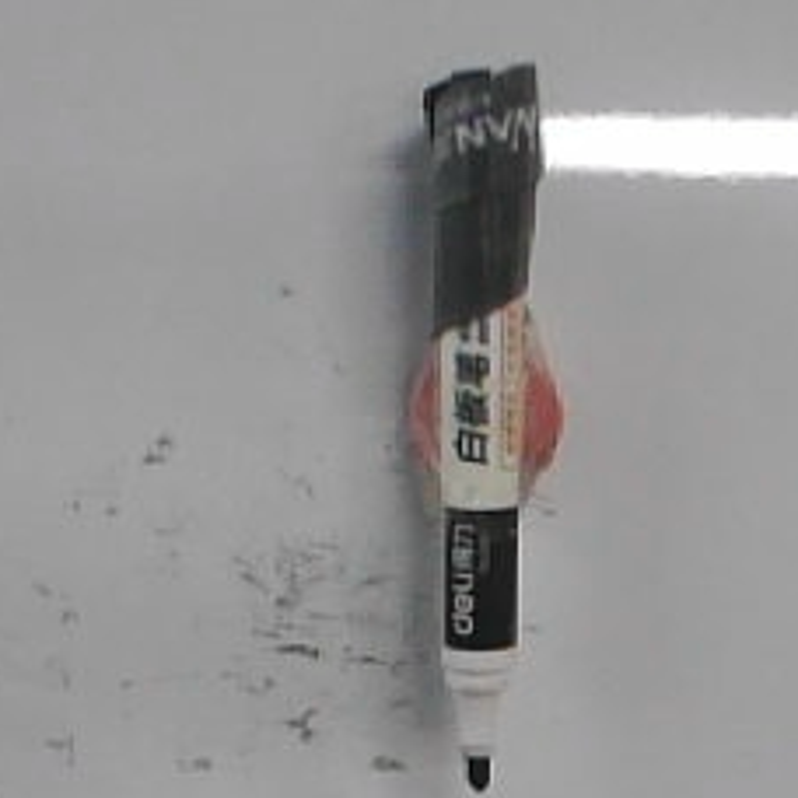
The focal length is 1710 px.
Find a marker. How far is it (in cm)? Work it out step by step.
Position in the image: (481, 117)
Endpoints: (488, 71), (488, 785)
Span in pixels = 785 - 71 = 714 px
Real span ≈ 13.3 cm
Distance from the camera = focal length · real span / span in pixels = 1710 · 13.3 / 714 = 31.9 cm
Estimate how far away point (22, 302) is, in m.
0.34
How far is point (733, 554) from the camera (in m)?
0.35
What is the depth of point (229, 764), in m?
0.36
